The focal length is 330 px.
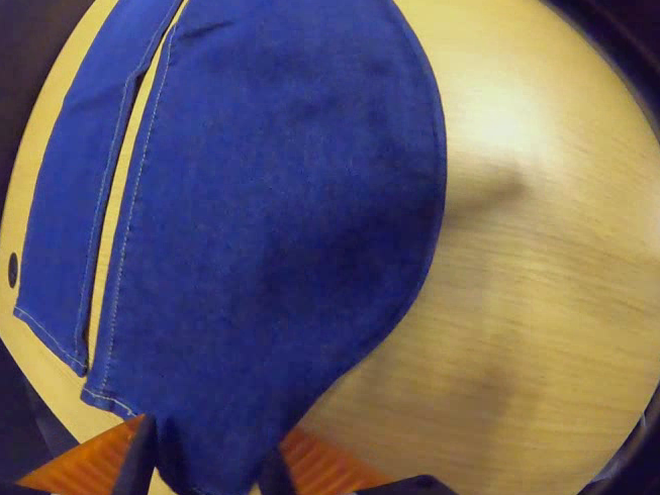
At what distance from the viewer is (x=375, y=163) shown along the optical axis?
12.6 cm

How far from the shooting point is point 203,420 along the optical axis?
0.443 ft

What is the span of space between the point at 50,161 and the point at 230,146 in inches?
11.21

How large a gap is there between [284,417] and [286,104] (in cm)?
16.6

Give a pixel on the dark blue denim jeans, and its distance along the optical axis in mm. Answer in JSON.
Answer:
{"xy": [248, 212], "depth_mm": 147}

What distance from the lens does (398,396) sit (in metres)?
0.120

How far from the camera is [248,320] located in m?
0.141

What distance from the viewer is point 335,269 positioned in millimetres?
132

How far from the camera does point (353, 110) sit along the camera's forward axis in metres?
0.132

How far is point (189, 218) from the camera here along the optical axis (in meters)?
0.161

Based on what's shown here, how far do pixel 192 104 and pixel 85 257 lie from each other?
0.541 ft

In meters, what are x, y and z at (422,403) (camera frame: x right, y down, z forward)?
(0.044, 0.068, 0.116)

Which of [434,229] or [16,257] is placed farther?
[16,257]

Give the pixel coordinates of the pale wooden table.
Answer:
(551, 242)

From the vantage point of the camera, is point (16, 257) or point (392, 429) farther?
point (16, 257)

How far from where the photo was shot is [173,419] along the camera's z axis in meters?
0.140

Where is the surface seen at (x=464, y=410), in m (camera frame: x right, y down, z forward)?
(0.062, 0.069, 0.109)

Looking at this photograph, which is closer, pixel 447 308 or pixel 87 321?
pixel 447 308

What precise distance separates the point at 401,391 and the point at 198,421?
10.5cm
